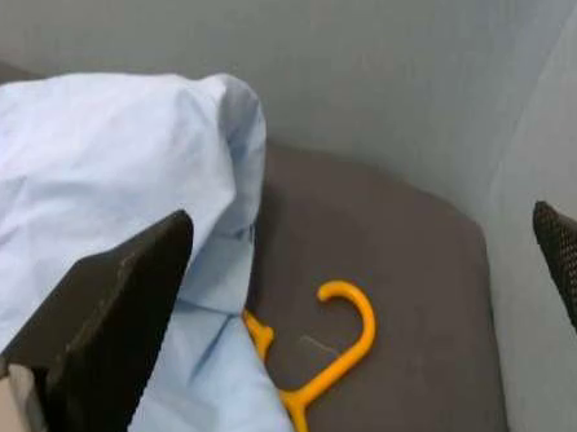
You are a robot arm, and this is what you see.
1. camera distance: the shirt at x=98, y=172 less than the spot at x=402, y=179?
Yes.
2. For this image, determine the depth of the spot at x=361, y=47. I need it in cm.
Approx. 44.4 cm.
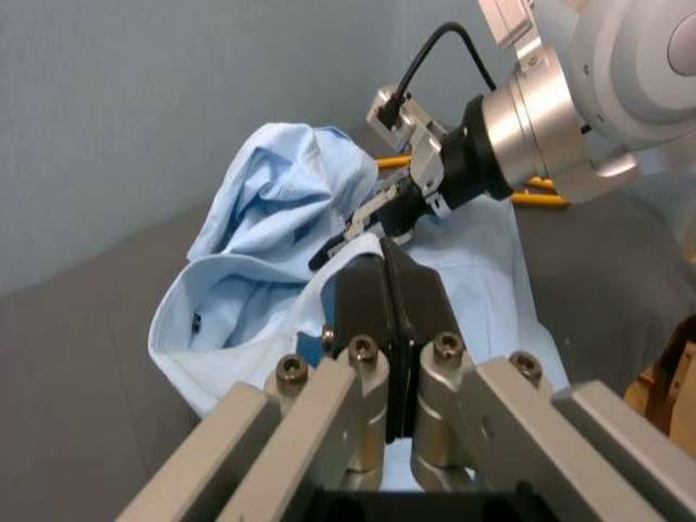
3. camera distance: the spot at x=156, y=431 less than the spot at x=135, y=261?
Yes.
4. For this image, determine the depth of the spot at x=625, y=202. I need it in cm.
Approx. 53.8 cm.
